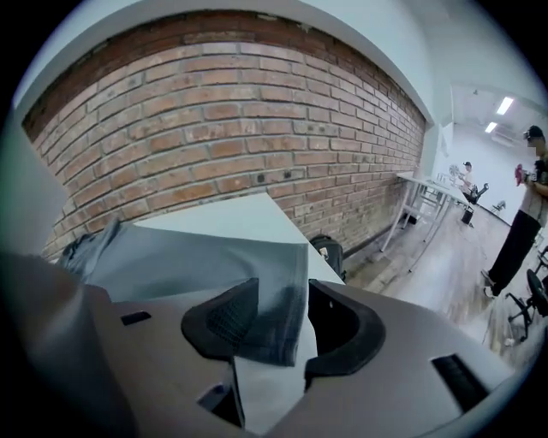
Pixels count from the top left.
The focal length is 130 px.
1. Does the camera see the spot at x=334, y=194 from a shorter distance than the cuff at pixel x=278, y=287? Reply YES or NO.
NO
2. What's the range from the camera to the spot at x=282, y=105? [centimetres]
36.3 centimetres
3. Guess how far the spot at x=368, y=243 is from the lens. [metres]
1.179 metres
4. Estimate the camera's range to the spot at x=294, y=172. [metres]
0.500 metres
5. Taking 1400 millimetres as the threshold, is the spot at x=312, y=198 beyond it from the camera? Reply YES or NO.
NO
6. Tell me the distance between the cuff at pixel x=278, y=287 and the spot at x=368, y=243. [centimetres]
140.1 centimetres
